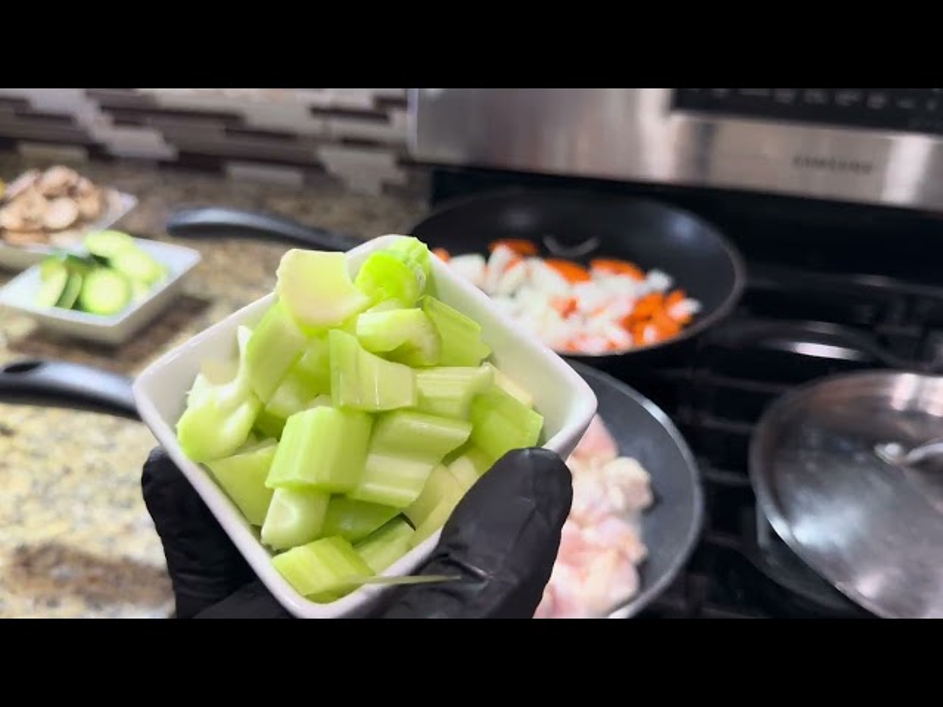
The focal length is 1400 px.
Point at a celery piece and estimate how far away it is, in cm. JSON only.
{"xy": [218, 411], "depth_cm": 38.6}
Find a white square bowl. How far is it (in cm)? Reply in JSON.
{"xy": [457, 293], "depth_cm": 42.5}
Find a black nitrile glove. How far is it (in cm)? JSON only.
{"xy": [466, 547], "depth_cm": 38.7}
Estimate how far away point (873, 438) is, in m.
0.559
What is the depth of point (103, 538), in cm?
50.5
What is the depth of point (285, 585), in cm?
36.8
